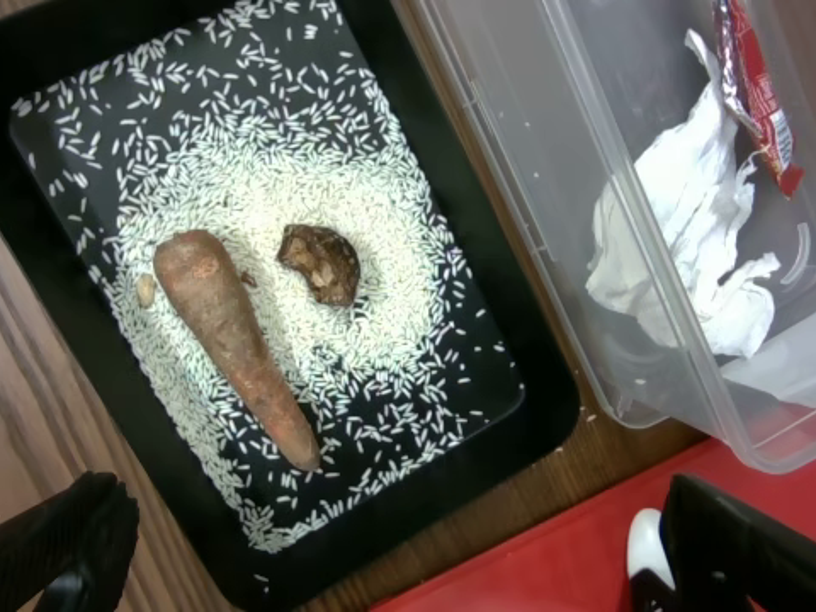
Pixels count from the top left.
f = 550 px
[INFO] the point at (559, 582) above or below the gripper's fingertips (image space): below
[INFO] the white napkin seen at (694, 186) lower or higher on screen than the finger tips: higher
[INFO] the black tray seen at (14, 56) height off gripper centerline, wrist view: up: 6.6 cm
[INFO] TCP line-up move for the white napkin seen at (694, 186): right: 15.9 cm and up: 0.1 cm
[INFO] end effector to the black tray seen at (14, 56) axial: 17.9 cm
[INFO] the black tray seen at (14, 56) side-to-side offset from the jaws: left: 16.0 cm
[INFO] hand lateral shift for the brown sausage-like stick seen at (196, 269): left: 8.5 cm
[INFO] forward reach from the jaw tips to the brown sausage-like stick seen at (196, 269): 14.5 cm
